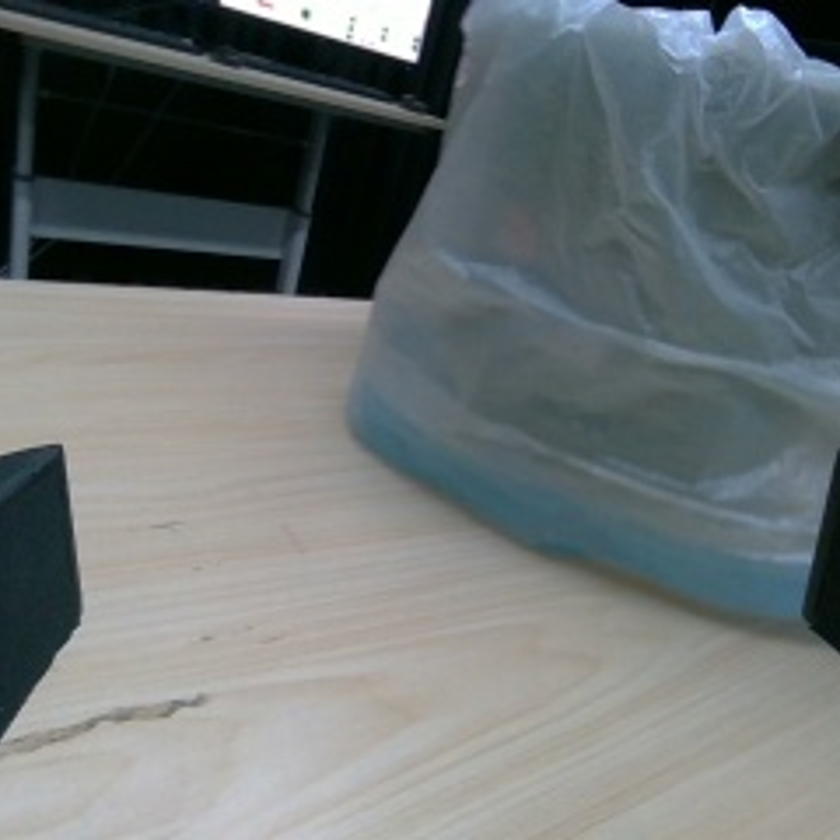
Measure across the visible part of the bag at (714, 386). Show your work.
Real span ≈ 20.2 cm
Edge pixels: (651, 578), (820, 66)
Span in pixels = sqrt((820 - 651)^2 + (578 - 66)^2) = 539 px
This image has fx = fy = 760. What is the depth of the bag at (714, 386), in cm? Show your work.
Depth = focal length * real span / span in pixels = 760 * 20.2 / 539 = 28.5 cm
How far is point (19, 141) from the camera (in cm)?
166.4
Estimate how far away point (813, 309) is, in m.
0.28
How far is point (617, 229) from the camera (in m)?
0.29
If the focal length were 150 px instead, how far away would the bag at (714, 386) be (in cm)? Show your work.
Depth = focal length * real span / span in pixels = 150 * 20.2 / 539 = 5.6 cm
